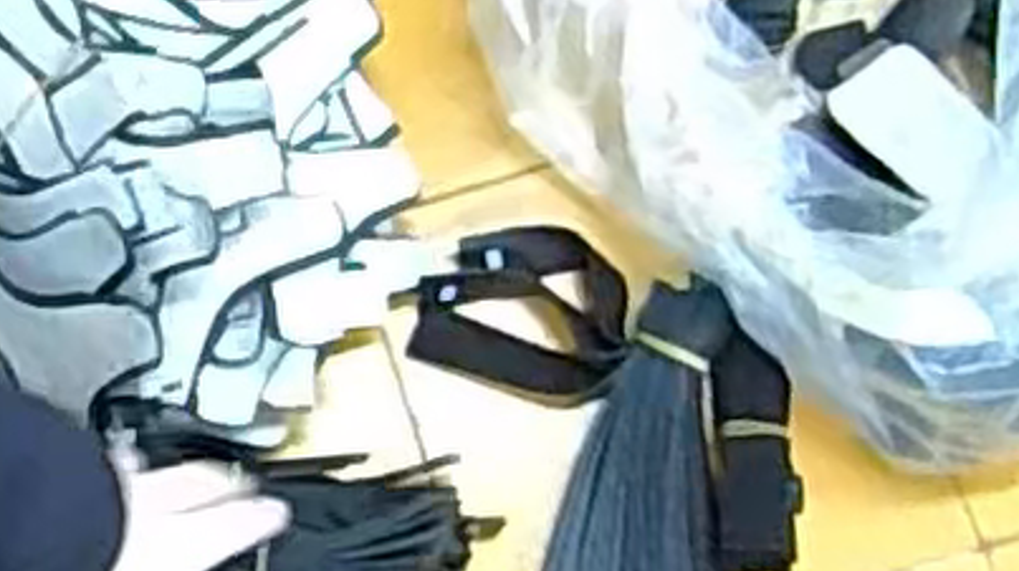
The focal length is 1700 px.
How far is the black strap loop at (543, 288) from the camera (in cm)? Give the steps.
Endpoints: (412, 313), (630, 313)
Actual size ≈ 8.8 cm
Size in the image = 630 − 412 = 218 px
Distance from the camera = focal length × actual size ÷ size in the image = 1700 × 8.8 ÷ 218 = 68.6 cm
